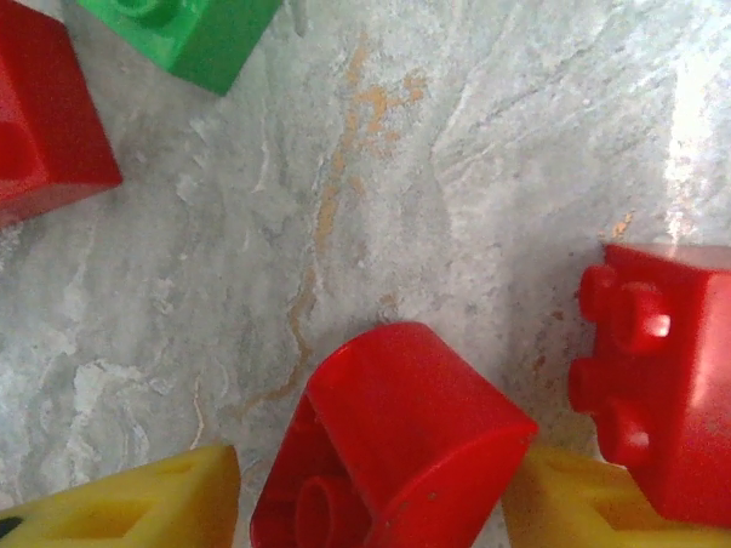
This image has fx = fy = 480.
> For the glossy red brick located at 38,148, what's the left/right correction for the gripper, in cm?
My estimate is 5.4 centimetres to the left.
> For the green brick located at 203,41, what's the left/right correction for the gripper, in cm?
My estimate is 2.5 centimetres to the left.
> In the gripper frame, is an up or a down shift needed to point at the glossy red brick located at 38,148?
Shift up.
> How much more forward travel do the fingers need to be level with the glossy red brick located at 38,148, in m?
Estimated 0.009 metres.
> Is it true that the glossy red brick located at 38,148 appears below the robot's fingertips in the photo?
No.
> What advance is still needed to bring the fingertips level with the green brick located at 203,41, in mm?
Close to 12 millimetres.
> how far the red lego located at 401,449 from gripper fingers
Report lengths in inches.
1.3 inches away.
